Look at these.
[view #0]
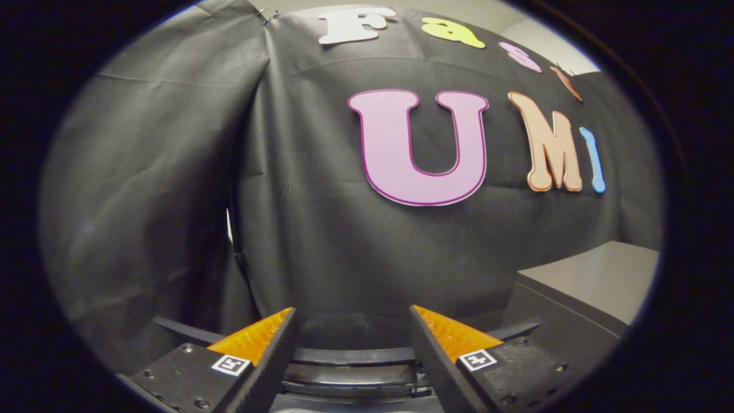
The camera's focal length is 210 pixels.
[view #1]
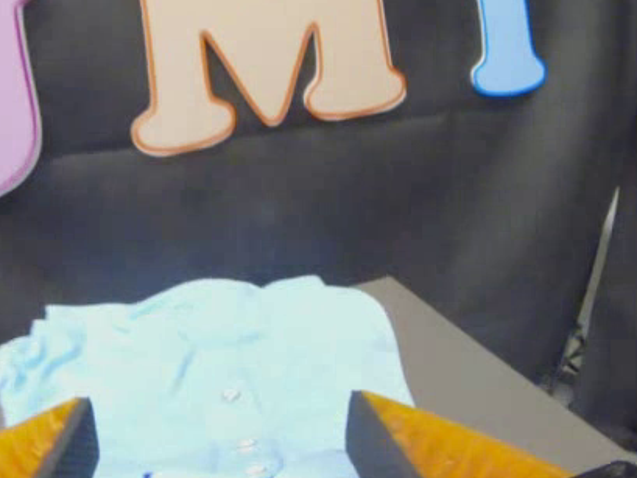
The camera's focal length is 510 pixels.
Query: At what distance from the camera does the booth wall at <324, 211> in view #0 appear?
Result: About 0.390 meters.
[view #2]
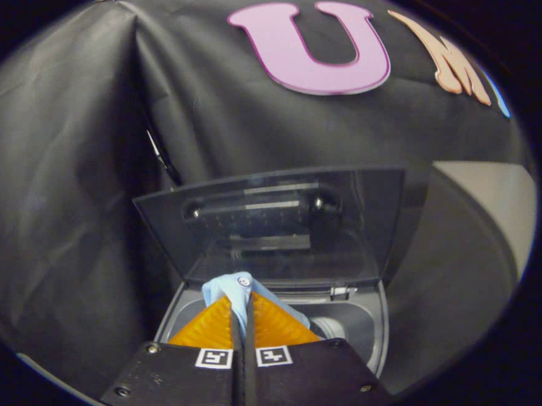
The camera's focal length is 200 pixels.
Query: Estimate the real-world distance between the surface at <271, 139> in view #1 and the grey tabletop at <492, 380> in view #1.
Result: About 0.390 meters apart.
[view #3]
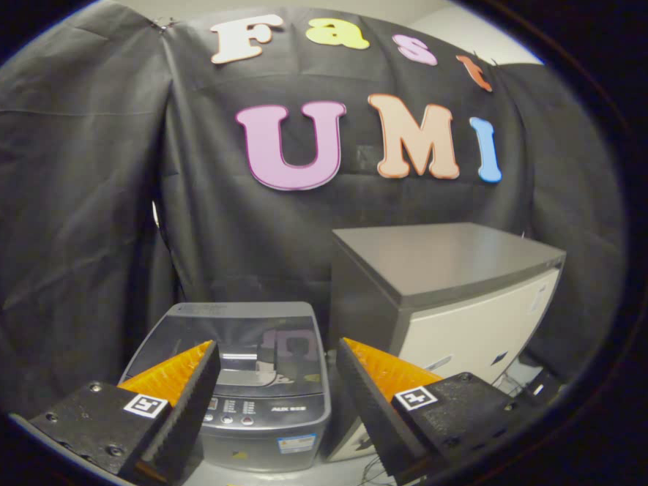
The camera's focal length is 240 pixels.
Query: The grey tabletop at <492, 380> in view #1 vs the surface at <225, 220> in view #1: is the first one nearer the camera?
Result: Yep
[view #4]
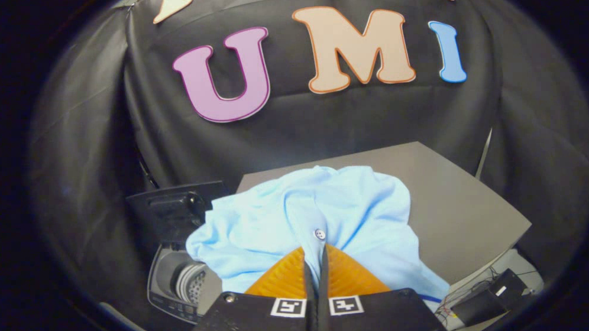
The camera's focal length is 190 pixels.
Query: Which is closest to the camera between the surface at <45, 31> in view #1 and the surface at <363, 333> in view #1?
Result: The surface at <363, 333> in view #1 is closer.
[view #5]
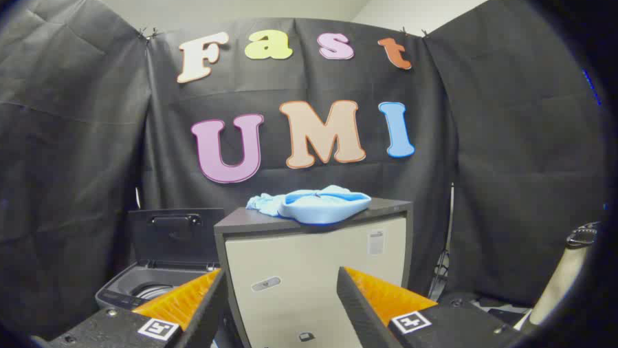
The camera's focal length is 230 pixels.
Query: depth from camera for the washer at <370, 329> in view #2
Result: The washer at <370, 329> in view #2 sits about 0.193 meters away.
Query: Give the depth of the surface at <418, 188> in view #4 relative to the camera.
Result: Close to 0.210 meters.
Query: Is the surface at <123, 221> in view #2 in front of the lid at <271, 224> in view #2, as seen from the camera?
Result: Nope
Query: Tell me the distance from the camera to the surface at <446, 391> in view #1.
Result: Roughly 0.284 meters from the viewpoint.
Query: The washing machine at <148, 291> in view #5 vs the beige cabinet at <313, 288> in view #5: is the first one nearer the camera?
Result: Nope
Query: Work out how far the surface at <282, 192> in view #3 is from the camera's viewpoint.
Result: Roughly 0.529 meters.
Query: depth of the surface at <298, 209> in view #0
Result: It's about 0.386 meters away.
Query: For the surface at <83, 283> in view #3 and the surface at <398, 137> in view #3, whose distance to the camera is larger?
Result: Farther: the surface at <398, 137> in view #3
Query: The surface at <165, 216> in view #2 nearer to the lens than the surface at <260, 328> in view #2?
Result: Nope
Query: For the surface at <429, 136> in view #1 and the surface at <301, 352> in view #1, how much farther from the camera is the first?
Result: The gap is 0.343 meters.
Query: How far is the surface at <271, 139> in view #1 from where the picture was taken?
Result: 0.564 meters from the camera.
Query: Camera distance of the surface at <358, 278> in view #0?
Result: That's 0.383 meters.
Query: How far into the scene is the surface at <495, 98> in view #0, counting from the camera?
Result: It's 0.368 meters away.
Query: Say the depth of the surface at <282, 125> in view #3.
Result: I'd say 0.481 meters.
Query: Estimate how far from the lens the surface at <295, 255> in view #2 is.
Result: Close to 0.267 meters.
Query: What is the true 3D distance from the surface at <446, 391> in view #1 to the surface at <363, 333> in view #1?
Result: Around 0.069 meters.
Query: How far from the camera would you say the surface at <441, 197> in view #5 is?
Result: Its depth is about 1.015 meters.
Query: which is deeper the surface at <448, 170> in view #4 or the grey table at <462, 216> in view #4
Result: Looks like the surface at <448, 170> in view #4.
